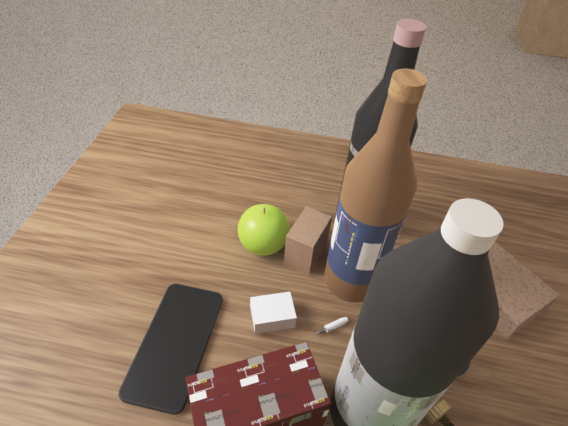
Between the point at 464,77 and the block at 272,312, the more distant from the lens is the point at 464,77.
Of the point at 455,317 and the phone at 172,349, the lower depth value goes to the point at 455,317.
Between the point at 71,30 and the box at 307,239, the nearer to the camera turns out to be the box at 307,239.
